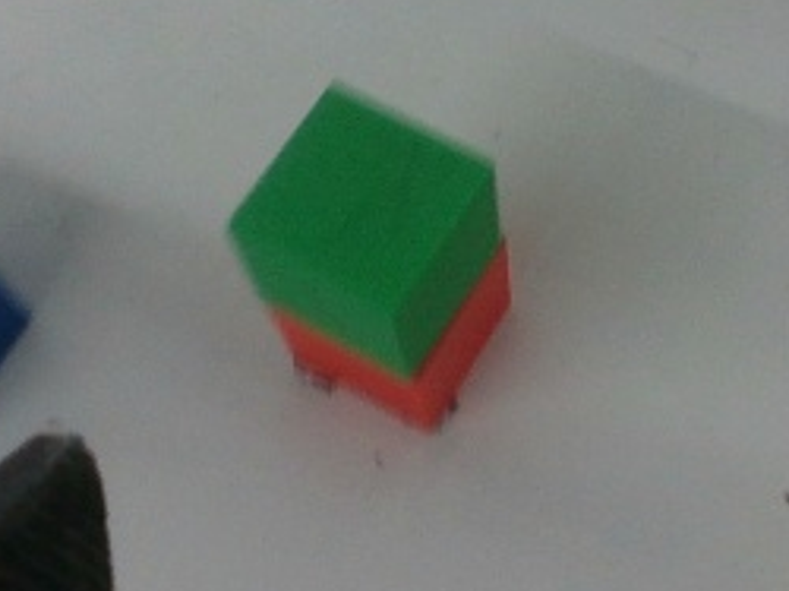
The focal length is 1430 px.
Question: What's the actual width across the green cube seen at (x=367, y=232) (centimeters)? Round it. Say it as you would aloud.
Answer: seven centimetres

